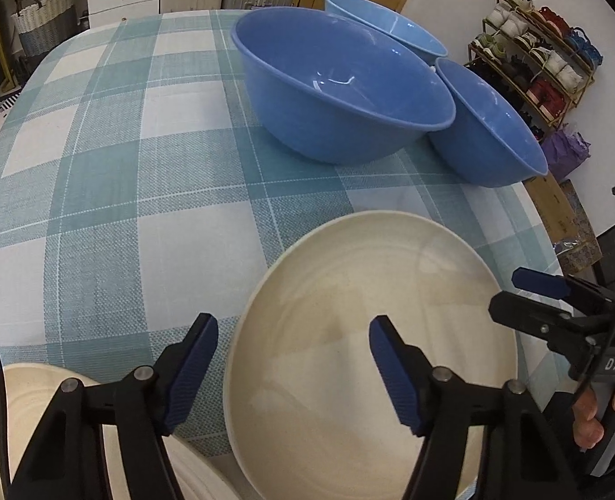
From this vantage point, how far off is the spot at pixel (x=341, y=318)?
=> 184 mm
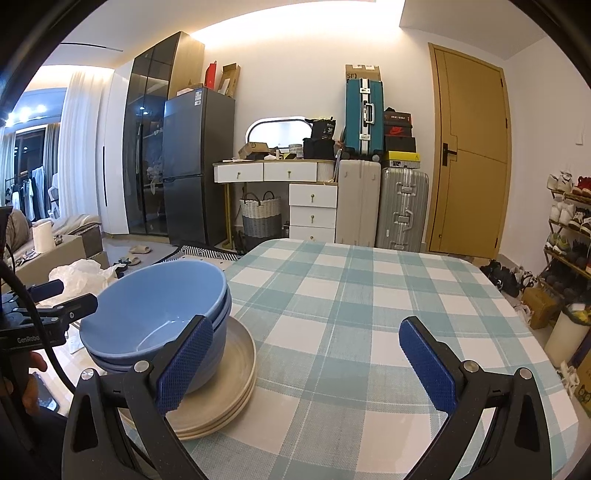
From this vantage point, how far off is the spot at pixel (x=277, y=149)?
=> 1800 mm
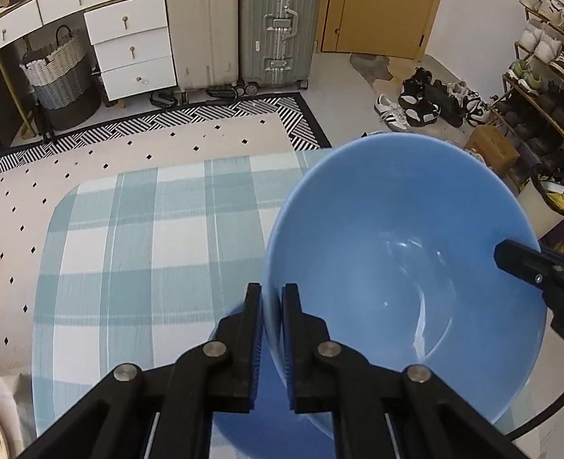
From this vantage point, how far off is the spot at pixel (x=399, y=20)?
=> 1745 mm
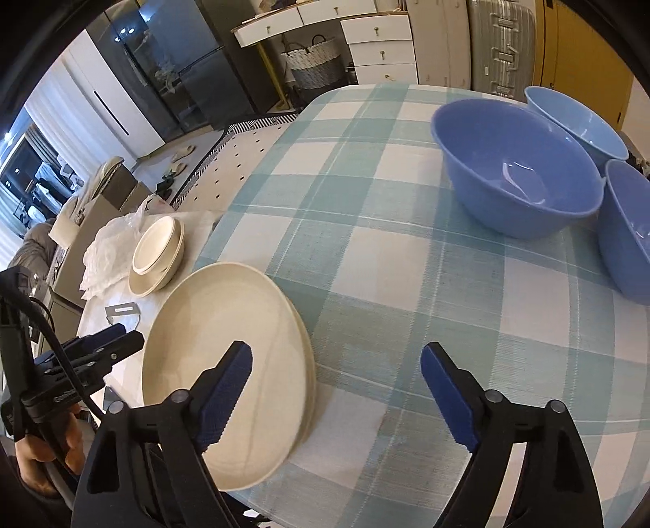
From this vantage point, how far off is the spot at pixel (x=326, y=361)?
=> 210 mm
